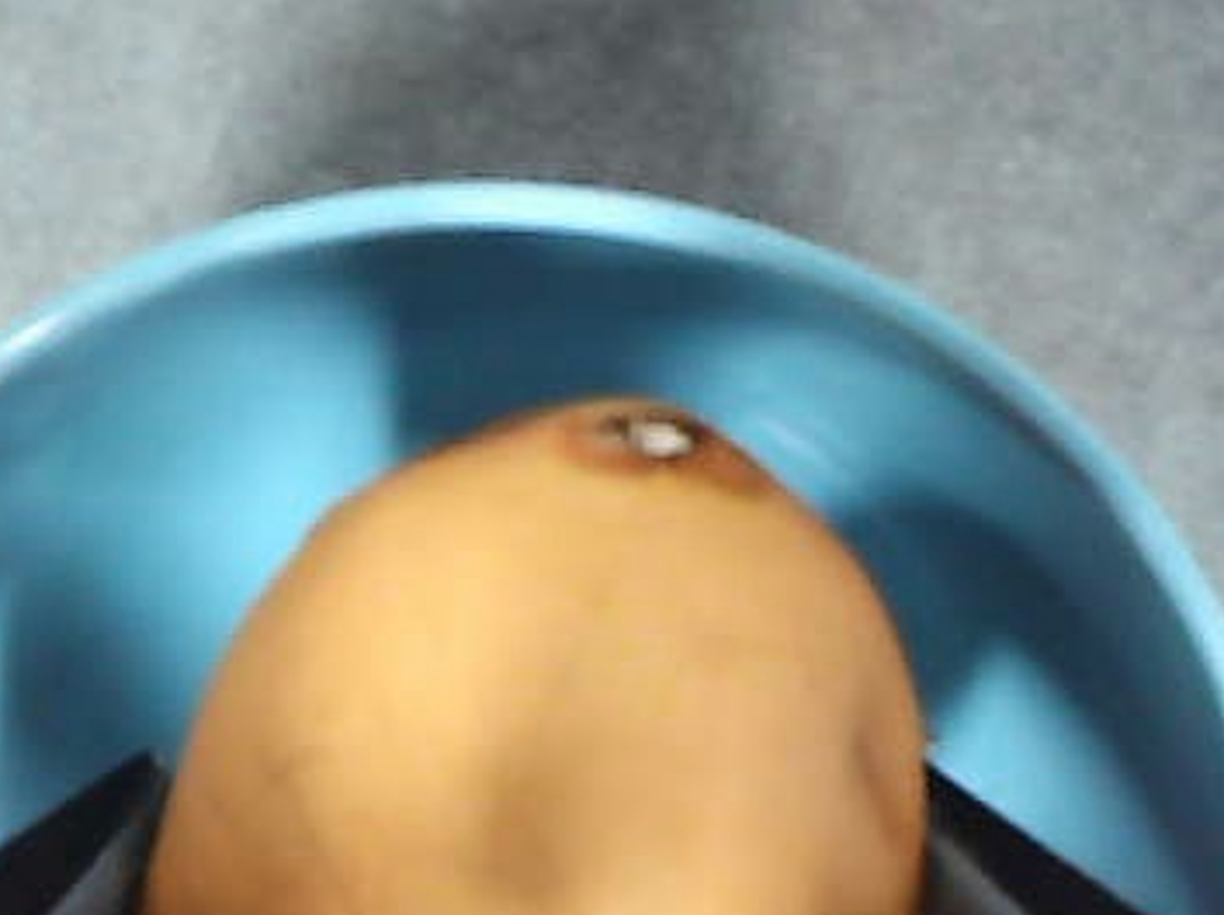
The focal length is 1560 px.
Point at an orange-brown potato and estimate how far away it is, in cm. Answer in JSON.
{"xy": [528, 902], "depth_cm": 8.7}
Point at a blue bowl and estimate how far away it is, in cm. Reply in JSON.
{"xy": [12, 608], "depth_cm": 14.0}
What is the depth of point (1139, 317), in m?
0.16
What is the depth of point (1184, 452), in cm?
16.5
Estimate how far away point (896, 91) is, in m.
0.16
